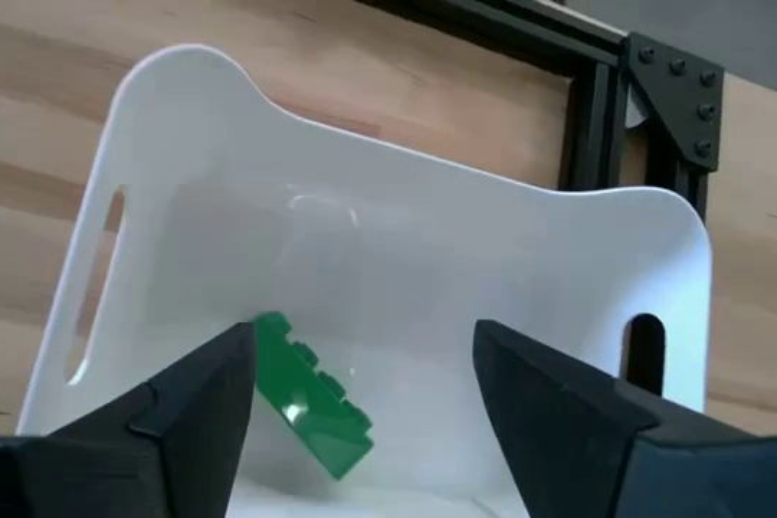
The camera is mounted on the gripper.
1. Relative to my fingertips, how far to the side is the small green studded plastic brick at [302, 390] in centimetres? Round it. Format: JSON Count right as positive.
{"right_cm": -2}
2. Along the approach axis only, how far from the fingertips to the small green studded plastic brick at [302, 390] in centimetres? Round it. Format: JSON
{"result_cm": 6}
3. In order to align with the white plastic bin at [295, 217], should the arm translate left or right? Format: JSON
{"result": "left"}
4. What is the up/down distance the TCP must travel in the tool frame to align with the small green studded plastic brick at [302, 390] in centimetres? Round it. Format: JSON Use signs: + is down.
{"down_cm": 6}
5. How far does the arm still need to advance before the fingertips are even with the white plastic bin at [295, 217] in centimetres? Round it. Format: JSON
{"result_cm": 11}
